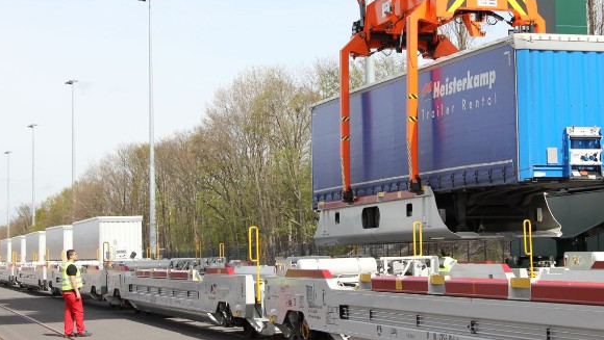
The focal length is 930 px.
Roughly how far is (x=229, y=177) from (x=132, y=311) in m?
30.6

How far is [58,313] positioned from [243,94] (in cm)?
2915

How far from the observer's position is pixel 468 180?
1409cm

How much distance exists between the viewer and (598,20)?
39.7 meters

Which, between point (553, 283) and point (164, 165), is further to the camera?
point (164, 165)

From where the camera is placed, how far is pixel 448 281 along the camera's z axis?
9943 mm

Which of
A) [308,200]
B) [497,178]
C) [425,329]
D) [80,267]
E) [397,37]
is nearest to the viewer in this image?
[425,329]

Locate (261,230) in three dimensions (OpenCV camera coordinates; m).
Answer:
(-2.35, 3.55, 54.42)

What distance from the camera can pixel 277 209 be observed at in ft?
177

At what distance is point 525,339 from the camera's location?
8645 millimetres

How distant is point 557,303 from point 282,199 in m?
45.2

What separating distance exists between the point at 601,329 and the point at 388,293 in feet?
13.0

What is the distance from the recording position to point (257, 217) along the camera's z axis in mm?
55172

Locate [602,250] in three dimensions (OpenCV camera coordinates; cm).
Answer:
(717, 191, 2211)

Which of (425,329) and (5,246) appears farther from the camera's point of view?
(5,246)

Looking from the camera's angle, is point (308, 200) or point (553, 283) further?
point (308, 200)

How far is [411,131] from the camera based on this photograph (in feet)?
49.0

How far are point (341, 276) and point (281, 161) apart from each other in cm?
3746

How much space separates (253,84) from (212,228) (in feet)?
50.9

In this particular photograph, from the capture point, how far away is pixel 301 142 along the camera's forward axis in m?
50.6

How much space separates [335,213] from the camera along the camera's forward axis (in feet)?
59.0

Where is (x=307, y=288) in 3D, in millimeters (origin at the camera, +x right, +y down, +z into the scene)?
(84, 1748, 13644)

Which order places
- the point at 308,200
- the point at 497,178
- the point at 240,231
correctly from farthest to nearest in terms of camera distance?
1. the point at 240,231
2. the point at 308,200
3. the point at 497,178
